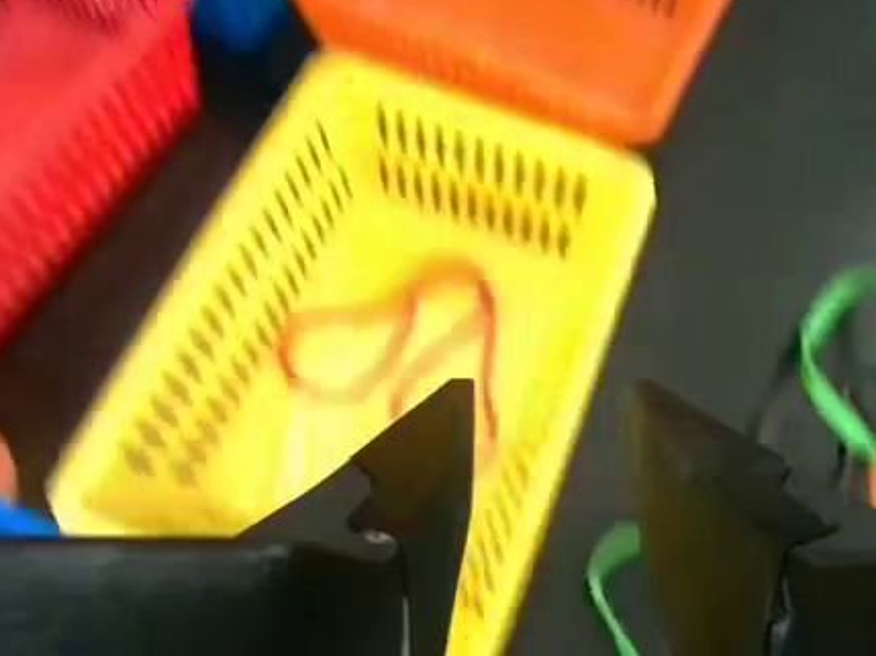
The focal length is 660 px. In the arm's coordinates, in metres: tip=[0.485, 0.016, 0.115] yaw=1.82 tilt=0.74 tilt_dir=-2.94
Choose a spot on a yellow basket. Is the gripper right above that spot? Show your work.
Yellow basket: at (399, 176)
Spot straight below the gripper: (514, 474)
Gap right in the image ≈ -0.040 m
Gap up in the image ≈ 0.108 m
Image right, in the arm's axes = (cos(yaw), sin(yaw)) = (cos(1.82), sin(1.82)) = (-0.247, 0.969)
Image up, in the arm's axes = (-sin(yaw), cos(yaw)) = (-0.969, -0.247)
Move = gap right × image right + gap up × image up = -0.040 × (-0.247, 0.969) + 0.108 × (-0.969, -0.247) = (-0.095, -0.065) m
Goal = tip + move = (0.485, 0.016) + (-0.095, -0.065) = (0.390, -0.049) m
Distance to move = √((-0.095)² + (-0.065)²) = 0.115 m
Lined up (within 0.02 m)? 0.115 ≥ 0.02, so no
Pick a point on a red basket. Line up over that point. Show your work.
Red basket: at (15, 90)
Spot straight below the gripper: (514, 474)
Gap right in the image ≈ -0.197 m
Gap up in the image ≈ 0.151 m
Image right, in the arm's axes = (cos(yaw), sin(yaw)) = (cos(1.82), sin(1.82)) = (-0.247, 0.969)
Image up, in the arm's axes = (-sin(yaw), cos(yaw)) = (-0.969, -0.247)
Move = gap right × image right + gap up × image up = -0.197 × (-0.247, 0.969) + 0.151 × (-0.969, -0.247) = (-0.098, -0.228) m
Goal = tip + move = (0.485, 0.016) + (-0.098, -0.228) = (0.387, -0.212) m
Distance to move = √((-0.098)² + (-0.228)²) = 0.248 m
Lined up before moving (within 0.02 m)? 0.248 ≥ 0.02, so no
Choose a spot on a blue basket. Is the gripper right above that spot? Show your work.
Blue basket: at (241, 1)
Spot straight below the gripper: (514, 474)
Gap right in the image ≈ -0.103 m
Gap up in the image ≈ 0.176 m
Image right, in the arm's axes = (cos(yaw), sin(yaw)) = (cos(1.82), sin(1.82)) = (-0.247, 0.969)
Image up, in the arm's axes = (-sin(yaw), cos(yaw)) = (-0.969, -0.247)
Move = gap right × image right + gap up × image up = -0.103 × (-0.247, 0.969) + 0.176 × (-0.969, -0.247) = (-0.145, -0.143) m
Goal = tip + move = (0.485, 0.016) + (-0.145, -0.143) = (0.340, -0.127) m
Distance to move = √((-0.145)² + (-0.143)²) = 0.204 m
Lined up (within 0.02 m)? 0.204 ≥ 0.02, so no
